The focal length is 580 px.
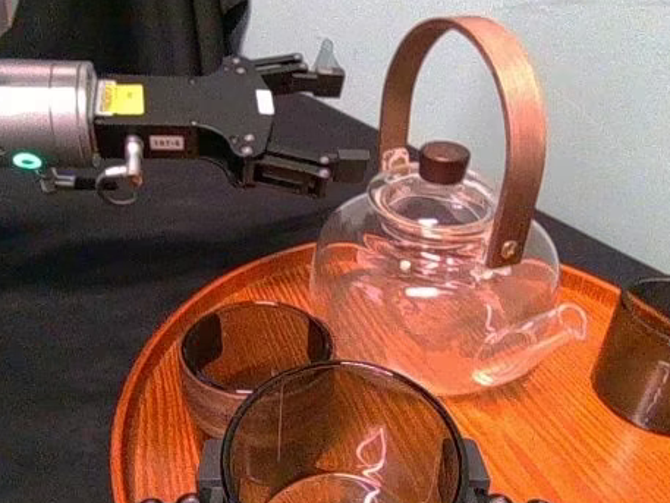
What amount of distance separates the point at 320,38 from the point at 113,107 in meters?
0.543

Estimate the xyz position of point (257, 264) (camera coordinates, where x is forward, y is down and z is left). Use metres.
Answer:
(0.406, 0.010, 0.055)

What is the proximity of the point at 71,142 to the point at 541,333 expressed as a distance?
257 mm

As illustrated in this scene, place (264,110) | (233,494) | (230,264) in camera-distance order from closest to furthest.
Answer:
1. (233,494)
2. (264,110)
3. (230,264)

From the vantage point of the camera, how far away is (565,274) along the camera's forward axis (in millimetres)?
411

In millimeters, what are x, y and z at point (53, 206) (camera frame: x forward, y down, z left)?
(519, -41, 256)

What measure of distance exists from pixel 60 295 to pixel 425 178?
265mm

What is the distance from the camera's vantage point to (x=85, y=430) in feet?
0.963

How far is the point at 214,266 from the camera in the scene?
435 mm

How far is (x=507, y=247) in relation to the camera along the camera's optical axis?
27.2cm

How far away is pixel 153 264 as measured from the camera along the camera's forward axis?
1.427 ft

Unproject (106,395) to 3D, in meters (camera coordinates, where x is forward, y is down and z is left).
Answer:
(0.316, 0.081, 0.128)

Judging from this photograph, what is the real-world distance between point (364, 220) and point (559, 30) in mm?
295

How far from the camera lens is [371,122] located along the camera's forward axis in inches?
29.49

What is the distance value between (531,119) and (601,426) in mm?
168

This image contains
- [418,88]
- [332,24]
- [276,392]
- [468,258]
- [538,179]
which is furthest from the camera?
[332,24]

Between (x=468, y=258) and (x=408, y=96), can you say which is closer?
(x=468, y=258)

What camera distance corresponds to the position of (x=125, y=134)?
316 millimetres

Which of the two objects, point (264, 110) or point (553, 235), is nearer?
point (264, 110)

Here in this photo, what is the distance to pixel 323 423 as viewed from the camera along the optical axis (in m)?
0.197

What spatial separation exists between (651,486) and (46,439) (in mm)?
301

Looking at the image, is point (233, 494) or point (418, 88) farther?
point (418, 88)

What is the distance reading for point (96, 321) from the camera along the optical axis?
0.374m
